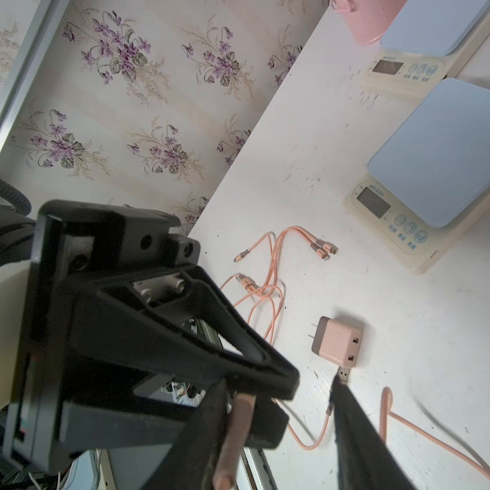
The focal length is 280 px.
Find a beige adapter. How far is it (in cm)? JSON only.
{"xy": [337, 337], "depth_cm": 30.0}
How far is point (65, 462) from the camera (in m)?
0.104
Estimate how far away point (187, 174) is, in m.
0.698
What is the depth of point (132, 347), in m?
0.096
